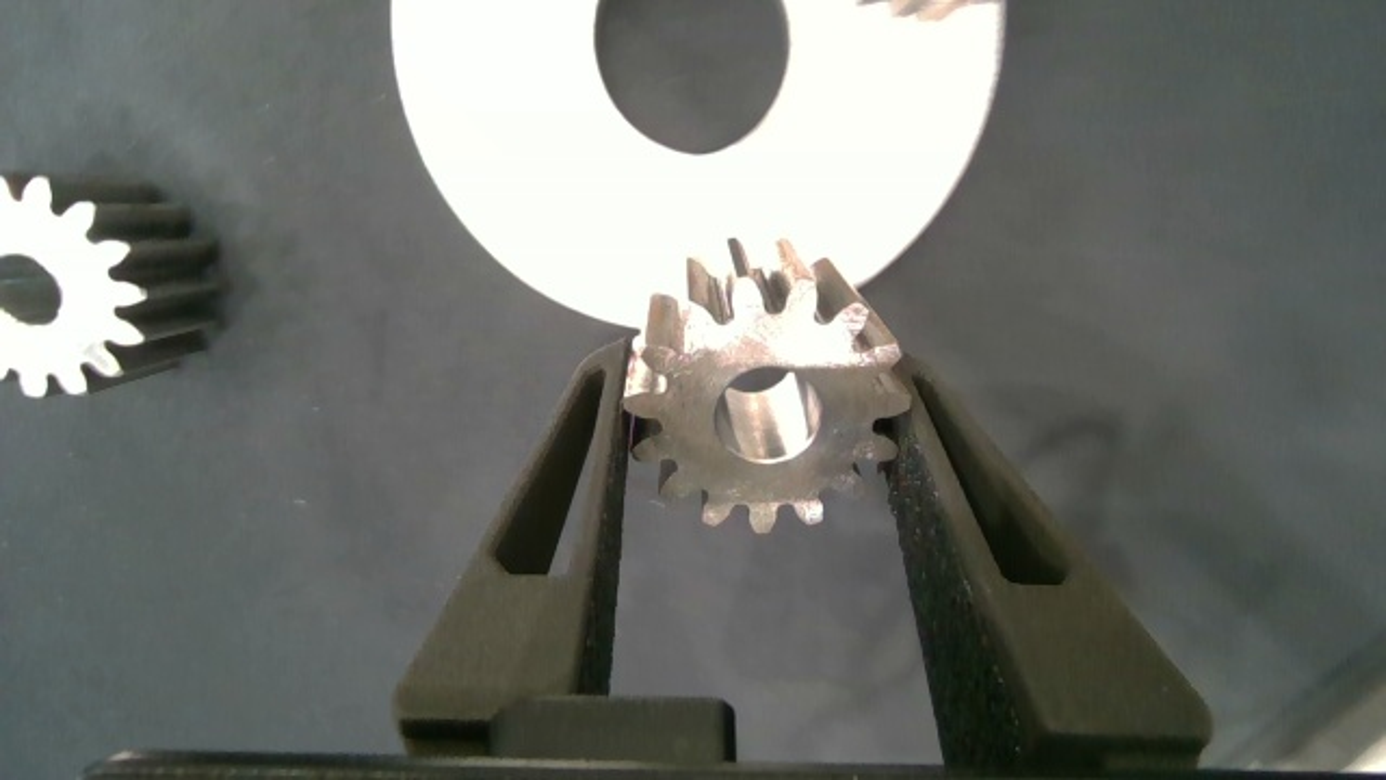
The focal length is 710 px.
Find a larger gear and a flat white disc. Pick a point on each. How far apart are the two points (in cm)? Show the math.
Larger gear: pixel (63, 282), depth ≈ 15.4 cm
Flat white disc: pixel (520, 196), depth ≈ 17.2 cm
Gap in the image plane ≈ 10.0 cm
Depth gap = 17.2 - 15.4 = 1.8 cm
Total distance = √(gap in the image plane² + depth gap²) = √(10.0² + 1.8²) = 10.2 cm
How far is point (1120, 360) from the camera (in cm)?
19.0
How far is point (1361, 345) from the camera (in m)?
0.189
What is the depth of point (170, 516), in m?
0.200
